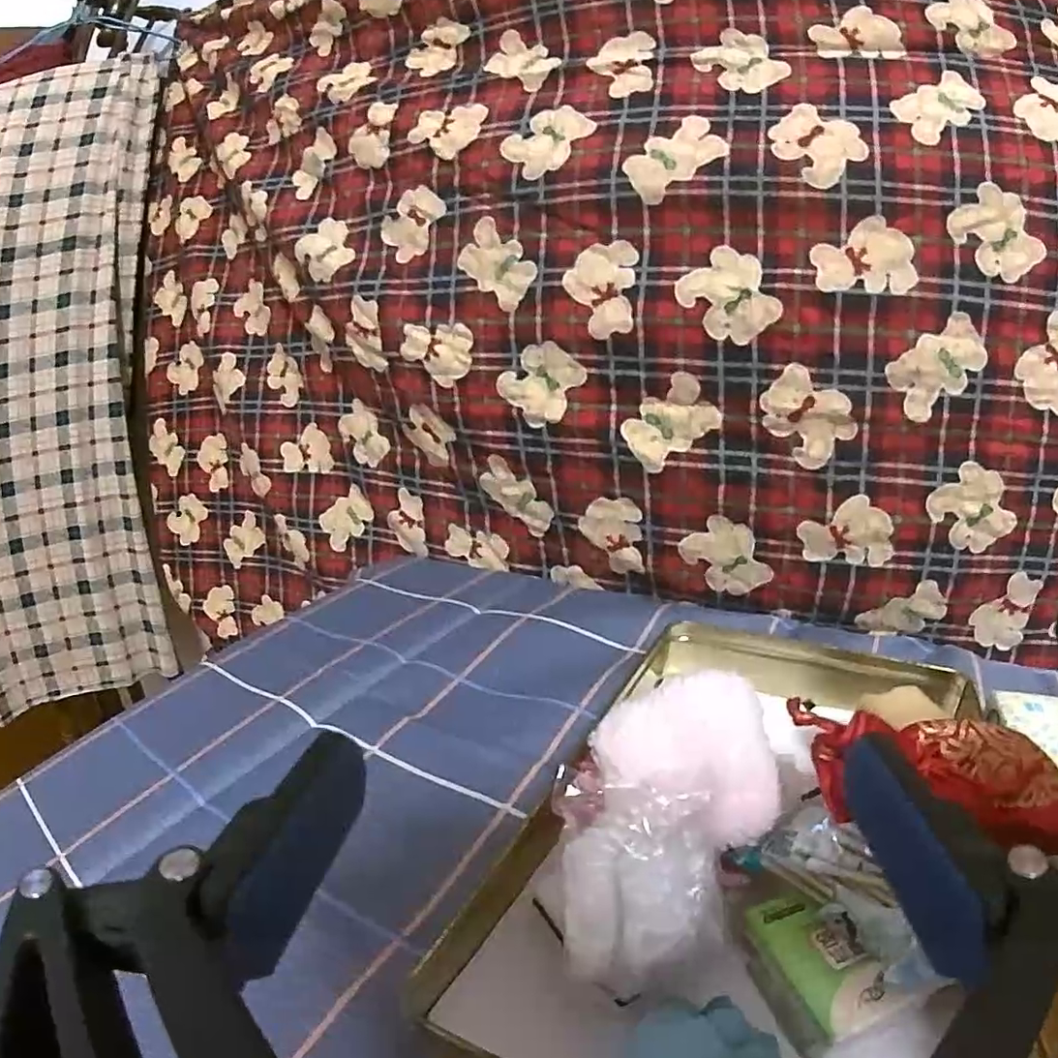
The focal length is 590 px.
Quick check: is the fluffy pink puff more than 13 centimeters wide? no
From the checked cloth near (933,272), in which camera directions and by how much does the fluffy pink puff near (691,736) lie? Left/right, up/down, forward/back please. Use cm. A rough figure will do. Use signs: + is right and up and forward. (-20, -27, -11)
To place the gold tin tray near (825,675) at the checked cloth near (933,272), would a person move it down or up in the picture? up
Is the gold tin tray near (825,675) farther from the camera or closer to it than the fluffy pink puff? farther
